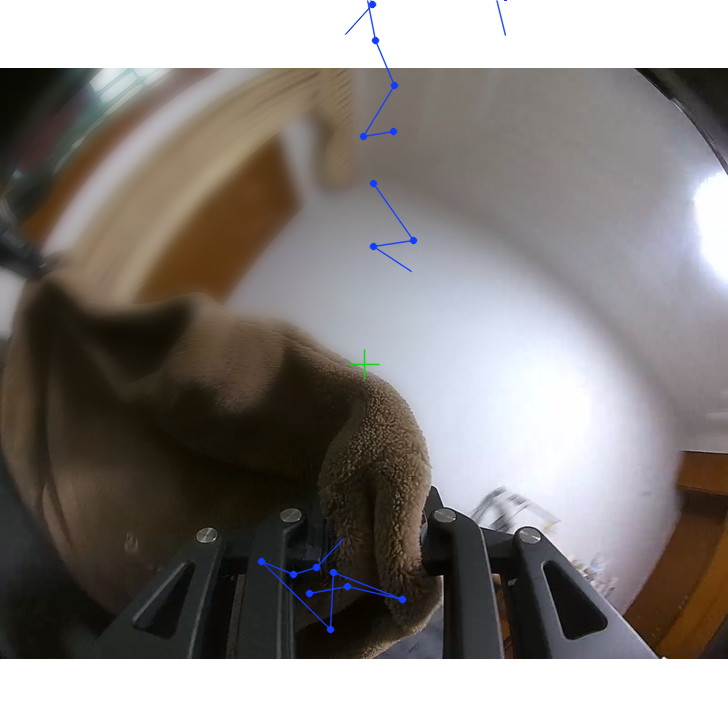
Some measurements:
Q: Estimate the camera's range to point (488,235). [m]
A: 1.91 m
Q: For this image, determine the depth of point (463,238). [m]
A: 1.92 m
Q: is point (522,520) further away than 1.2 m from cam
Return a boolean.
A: True
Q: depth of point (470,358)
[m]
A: 1.77 m
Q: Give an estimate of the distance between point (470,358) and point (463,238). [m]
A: 1.00 m
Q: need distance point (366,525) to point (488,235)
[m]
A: 2.45 m
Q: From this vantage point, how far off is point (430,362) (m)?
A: 1.78 m
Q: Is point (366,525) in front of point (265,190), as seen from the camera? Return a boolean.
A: True
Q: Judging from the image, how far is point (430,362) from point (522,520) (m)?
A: 1.34 m
